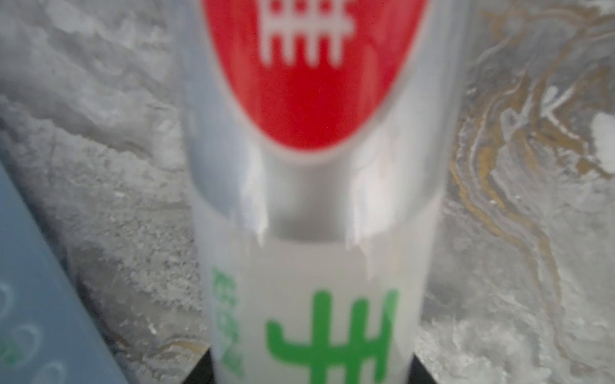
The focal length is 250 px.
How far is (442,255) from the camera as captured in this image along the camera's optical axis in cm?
8.2

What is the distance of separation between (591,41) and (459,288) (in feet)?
0.246

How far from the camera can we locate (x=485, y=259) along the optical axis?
83 millimetres

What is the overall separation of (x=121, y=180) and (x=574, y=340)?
0.553 feet

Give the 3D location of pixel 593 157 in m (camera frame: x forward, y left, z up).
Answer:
(0.071, -0.085, 0.009)

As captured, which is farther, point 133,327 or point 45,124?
point 133,327

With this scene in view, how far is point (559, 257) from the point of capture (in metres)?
0.082

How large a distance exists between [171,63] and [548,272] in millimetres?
134

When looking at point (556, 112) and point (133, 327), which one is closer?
point (556, 112)

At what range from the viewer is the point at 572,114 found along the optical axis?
0.068 meters

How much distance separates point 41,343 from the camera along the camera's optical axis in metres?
0.082

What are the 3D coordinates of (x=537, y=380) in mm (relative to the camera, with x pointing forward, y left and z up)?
(99, -93, -71)

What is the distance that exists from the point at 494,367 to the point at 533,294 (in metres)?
0.033

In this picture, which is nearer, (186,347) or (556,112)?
(556,112)

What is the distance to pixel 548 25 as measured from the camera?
0.061m

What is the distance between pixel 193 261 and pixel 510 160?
10.5 cm

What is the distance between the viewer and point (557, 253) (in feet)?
0.267

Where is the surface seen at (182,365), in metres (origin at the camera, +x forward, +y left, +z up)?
(0.099, 0.049, -0.064)

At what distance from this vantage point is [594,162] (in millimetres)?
72

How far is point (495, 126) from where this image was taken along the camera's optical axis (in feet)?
0.227

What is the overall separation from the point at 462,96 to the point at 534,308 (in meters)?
0.078
